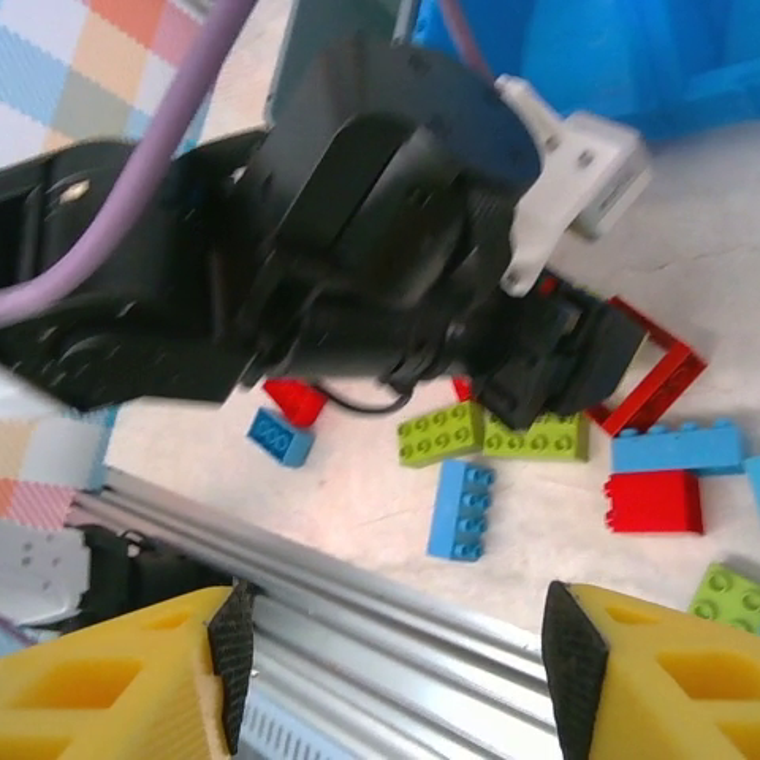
Measured sideways from the fingers, the position of the blue bin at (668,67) is 150 millimeters right.
In the photo, the lime green brick at (436,436) is found to the right of the gripper.
For the fingers to point right at the blue bin, the wrist-cam view says move up.
